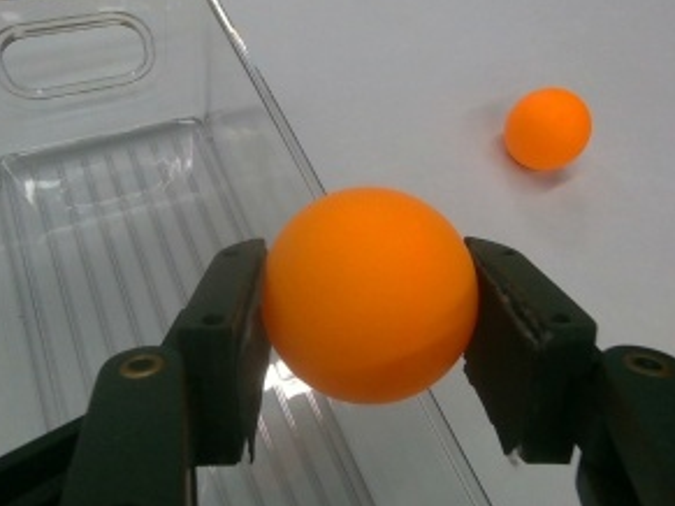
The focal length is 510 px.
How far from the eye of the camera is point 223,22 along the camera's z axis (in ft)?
0.569

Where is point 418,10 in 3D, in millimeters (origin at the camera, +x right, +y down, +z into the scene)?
(50, -150, 311)

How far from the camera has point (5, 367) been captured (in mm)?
171

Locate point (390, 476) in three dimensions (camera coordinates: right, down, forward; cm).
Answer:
(1.9, 8.0, 18.1)

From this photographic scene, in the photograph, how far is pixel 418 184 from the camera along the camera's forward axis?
0.247 meters

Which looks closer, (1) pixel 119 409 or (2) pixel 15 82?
(1) pixel 119 409

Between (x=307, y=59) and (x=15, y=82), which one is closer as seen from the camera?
(x=15, y=82)

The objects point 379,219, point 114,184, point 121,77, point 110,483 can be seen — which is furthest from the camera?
point 121,77

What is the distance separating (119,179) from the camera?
0.701 ft

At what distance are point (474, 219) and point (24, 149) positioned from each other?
0.672 ft

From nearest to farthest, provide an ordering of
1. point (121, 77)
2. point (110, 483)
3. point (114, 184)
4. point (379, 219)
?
point (110, 483)
point (379, 219)
point (114, 184)
point (121, 77)

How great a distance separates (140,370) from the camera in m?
0.068

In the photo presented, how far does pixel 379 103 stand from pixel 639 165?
14.9cm

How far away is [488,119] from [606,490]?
0.791 ft

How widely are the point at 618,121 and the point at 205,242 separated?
24.8cm

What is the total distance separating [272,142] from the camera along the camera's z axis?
0.792 ft

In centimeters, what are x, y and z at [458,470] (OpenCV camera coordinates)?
(4.4, 8.0, 18.7)

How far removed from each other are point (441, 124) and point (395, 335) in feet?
0.701

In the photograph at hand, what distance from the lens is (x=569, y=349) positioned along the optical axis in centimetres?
6.1

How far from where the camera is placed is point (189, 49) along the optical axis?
0.664 feet

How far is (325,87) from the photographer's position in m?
0.265

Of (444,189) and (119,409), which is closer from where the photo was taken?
(119,409)

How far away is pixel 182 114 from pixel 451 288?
0.198 meters
